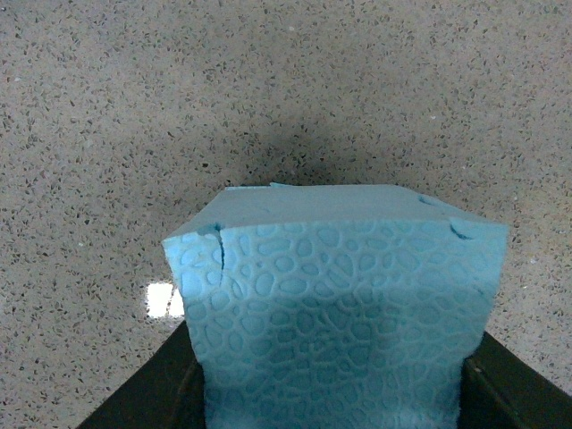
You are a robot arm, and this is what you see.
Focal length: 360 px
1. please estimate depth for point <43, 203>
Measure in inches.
In camera coordinates, point <43, 203> has a depth of 7.4 in.
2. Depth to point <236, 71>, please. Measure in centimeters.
In camera coordinates, point <236, 71> has a depth of 19.6 cm.
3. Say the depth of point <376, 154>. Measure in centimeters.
From the viewpoint of this photo, point <376, 154> is 20.4 cm away.
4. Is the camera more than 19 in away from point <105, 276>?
nope
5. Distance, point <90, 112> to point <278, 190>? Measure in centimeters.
The vector from point <90, 112> to point <278, 190> has a length of 14.4 cm.
